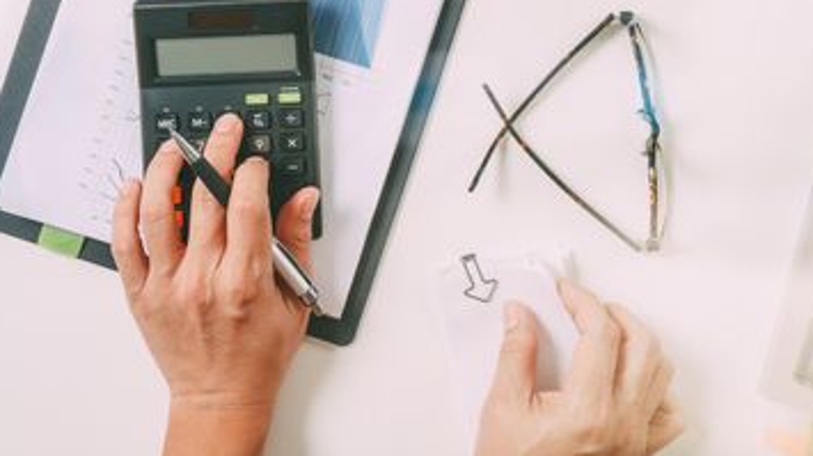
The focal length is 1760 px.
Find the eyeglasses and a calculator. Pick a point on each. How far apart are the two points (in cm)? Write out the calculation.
Eyeglasses: at (644, 113), depth ≈ 101.8 cm
Calculator: at (232, 79), depth ≈ 100.2 cm
Difference across the image ≈ 23.8 cm
Depth difference = 101.8 - 100.2 = 1.6 cm
Distance = √(difference across the image² + depth difference²) = √(23.8² + 1.6²) = 23.9 cm
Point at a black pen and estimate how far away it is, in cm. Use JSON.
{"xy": [275, 244], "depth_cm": 98.9}
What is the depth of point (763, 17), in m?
1.025
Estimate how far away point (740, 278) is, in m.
1.026
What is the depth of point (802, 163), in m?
1.026
